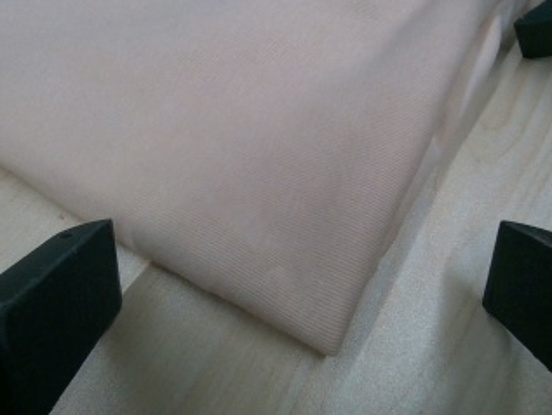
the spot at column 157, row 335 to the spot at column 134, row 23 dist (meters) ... 0.116
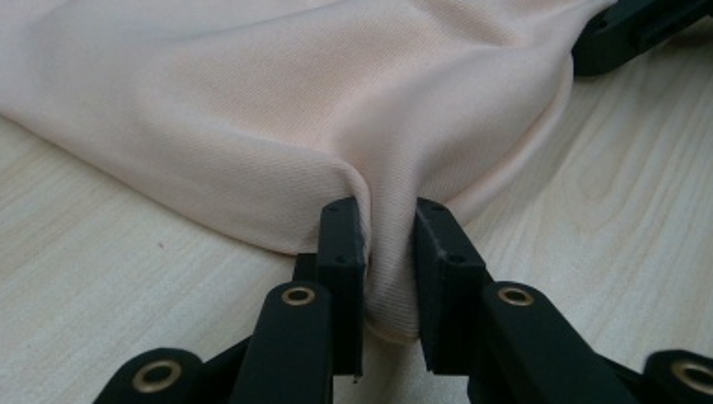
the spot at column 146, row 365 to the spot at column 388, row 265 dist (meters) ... 0.051
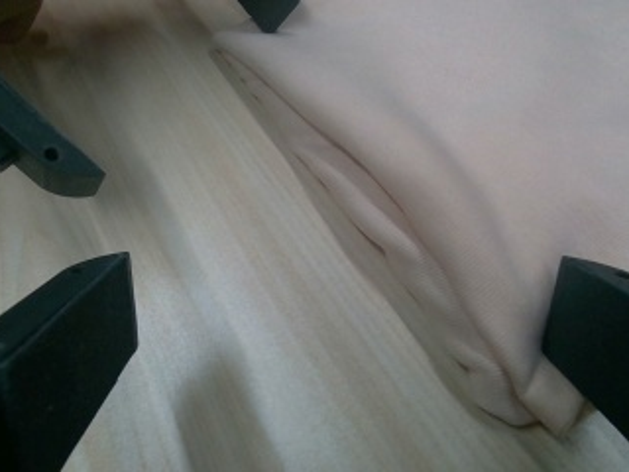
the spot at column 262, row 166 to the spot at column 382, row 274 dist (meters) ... 0.054
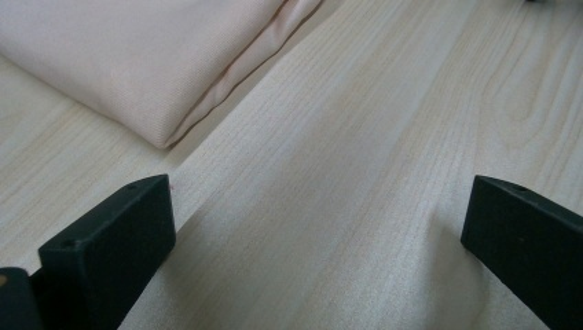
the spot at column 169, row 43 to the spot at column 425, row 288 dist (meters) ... 0.130
